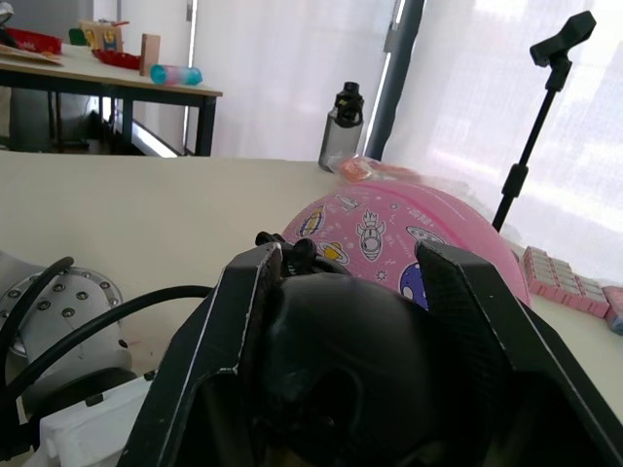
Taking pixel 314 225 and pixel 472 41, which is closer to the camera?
pixel 314 225

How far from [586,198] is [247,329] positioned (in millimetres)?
869

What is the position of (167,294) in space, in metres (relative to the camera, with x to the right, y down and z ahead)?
(-0.072, 0.031, 0.187)

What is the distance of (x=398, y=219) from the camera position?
206mm

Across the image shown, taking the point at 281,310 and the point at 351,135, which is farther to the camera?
the point at 351,135

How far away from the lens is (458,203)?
0.758ft

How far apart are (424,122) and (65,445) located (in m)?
1.03

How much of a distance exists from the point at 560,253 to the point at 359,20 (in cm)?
86.1

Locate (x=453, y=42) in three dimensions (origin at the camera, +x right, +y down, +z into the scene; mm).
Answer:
(351, -477, 928)

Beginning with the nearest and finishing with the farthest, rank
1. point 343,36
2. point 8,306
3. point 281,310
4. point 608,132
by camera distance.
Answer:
point 281,310
point 8,306
point 608,132
point 343,36

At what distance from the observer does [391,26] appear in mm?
1029

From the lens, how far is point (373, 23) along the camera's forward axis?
109.4cm

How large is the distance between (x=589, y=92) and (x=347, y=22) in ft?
2.42

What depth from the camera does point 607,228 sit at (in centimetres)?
70.6

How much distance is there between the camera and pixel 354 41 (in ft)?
3.78

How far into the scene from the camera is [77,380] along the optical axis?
0.18m

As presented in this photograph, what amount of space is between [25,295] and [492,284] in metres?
0.21

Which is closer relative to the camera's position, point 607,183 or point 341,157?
point 607,183

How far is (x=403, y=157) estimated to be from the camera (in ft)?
3.52

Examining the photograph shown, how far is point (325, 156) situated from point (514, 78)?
45.6 centimetres

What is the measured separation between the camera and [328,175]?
91.5cm

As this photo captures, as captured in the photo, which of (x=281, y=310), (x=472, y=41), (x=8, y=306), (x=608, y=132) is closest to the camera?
(x=281, y=310)

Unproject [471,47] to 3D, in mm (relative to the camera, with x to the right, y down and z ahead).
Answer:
(382, -447, 892)
